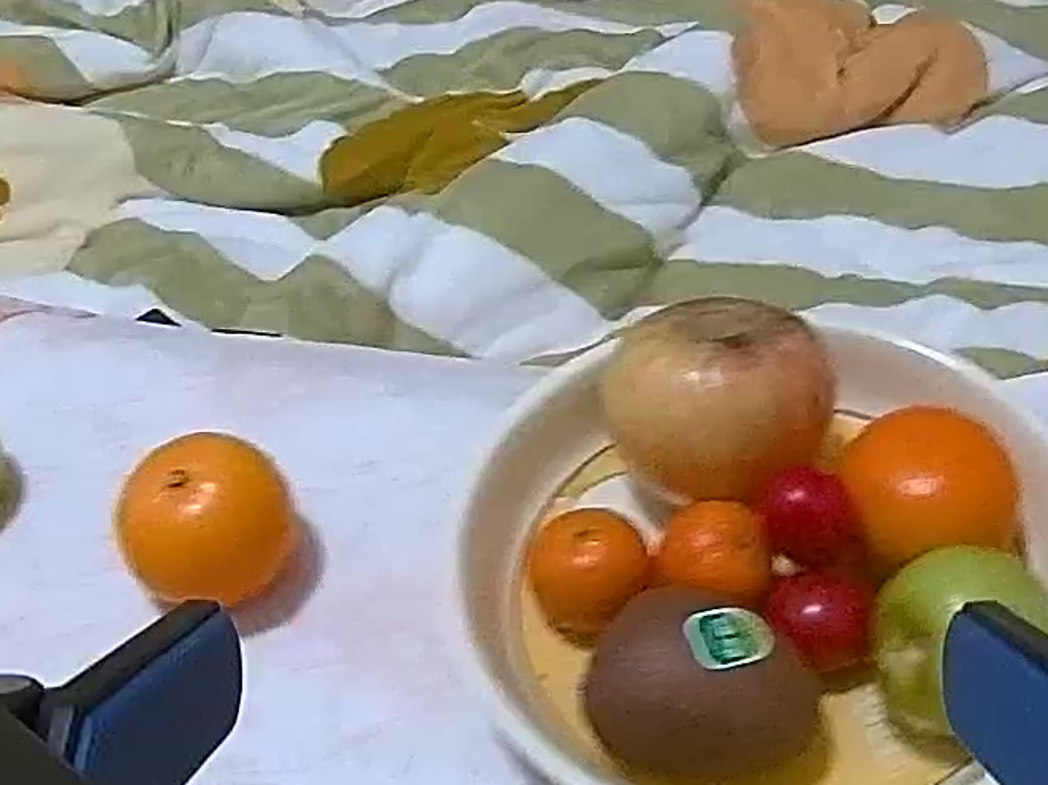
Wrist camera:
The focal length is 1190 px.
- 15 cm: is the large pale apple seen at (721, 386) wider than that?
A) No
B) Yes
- A)
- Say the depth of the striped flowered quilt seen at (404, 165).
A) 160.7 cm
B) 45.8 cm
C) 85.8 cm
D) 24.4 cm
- C)
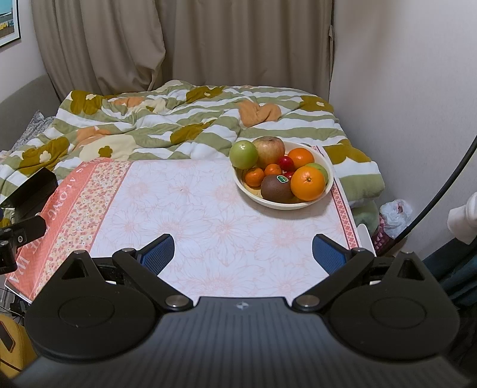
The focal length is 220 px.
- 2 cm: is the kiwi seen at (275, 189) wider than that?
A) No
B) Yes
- B)
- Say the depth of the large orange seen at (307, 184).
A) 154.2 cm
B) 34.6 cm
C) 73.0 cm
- B)
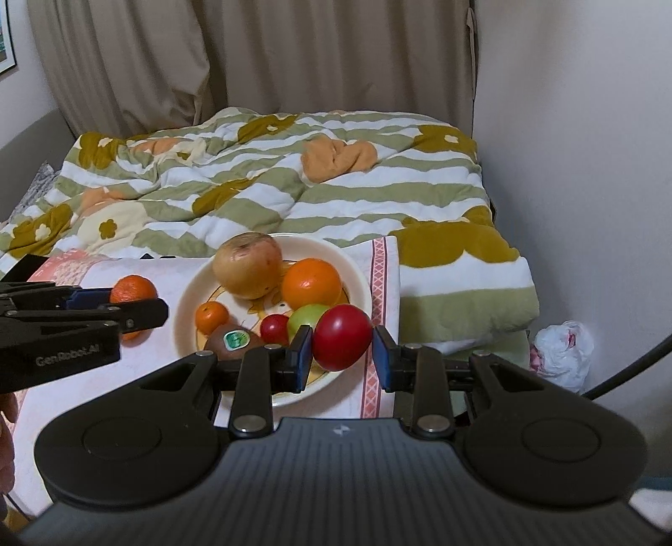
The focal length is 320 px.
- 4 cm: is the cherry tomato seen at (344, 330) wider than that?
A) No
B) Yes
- A)
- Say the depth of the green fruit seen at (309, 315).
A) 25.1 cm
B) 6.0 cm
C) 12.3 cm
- A)
